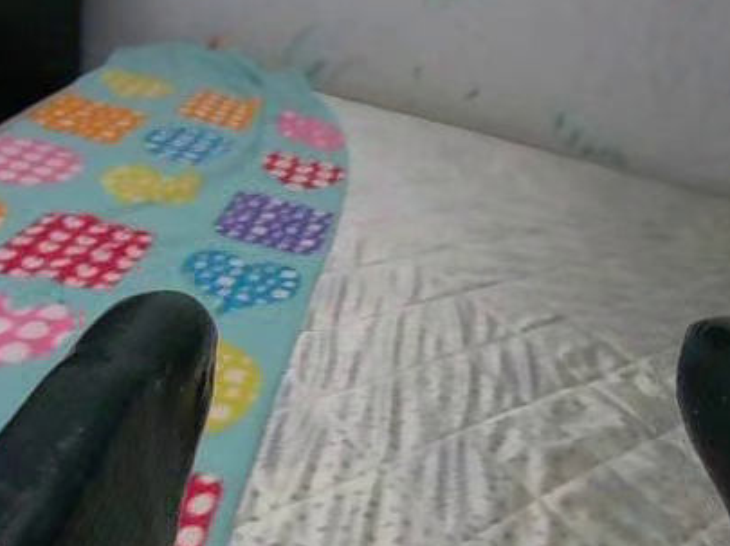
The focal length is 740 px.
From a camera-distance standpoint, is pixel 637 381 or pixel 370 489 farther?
pixel 637 381

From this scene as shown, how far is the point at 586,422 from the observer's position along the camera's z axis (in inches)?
28.03

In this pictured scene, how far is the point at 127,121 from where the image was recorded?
3.564 feet

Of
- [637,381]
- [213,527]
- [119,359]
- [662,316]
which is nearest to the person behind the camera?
[119,359]

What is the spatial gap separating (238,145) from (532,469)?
2.228 ft

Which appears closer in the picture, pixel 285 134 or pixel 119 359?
pixel 119 359

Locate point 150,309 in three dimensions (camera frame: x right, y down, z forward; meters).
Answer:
(-0.027, 0.005, 0.093)

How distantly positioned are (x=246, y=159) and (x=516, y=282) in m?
0.428

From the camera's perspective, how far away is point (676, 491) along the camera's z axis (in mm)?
650

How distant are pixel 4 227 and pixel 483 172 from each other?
0.764 m

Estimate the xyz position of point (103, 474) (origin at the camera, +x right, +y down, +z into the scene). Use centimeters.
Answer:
(-2.3, 1.8, 6.6)

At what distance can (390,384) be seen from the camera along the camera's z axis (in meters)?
0.702

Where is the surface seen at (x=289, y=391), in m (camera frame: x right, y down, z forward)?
(-0.068, 0.108, 0.664)

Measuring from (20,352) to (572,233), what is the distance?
79.2cm

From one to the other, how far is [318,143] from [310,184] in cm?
15.7

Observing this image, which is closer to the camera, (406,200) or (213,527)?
(213,527)

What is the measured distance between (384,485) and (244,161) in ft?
2.008

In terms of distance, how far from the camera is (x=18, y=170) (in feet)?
2.952

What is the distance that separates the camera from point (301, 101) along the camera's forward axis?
1.318 meters

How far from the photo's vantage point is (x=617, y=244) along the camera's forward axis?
112.6cm

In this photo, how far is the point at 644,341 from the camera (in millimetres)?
877

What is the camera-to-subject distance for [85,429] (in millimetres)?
67

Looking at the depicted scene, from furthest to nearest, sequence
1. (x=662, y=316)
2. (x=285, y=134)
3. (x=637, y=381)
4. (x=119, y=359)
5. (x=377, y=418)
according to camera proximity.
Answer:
(x=285, y=134) → (x=662, y=316) → (x=637, y=381) → (x=377, y=418) → (x=119, y=359)
